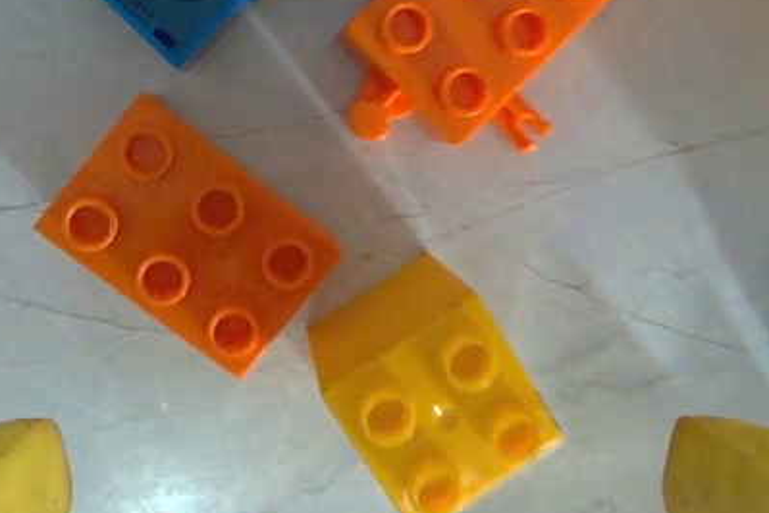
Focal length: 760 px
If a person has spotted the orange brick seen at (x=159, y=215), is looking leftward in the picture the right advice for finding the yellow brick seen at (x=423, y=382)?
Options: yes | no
no

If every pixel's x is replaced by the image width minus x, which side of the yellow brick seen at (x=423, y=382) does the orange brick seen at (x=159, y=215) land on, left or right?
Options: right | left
right

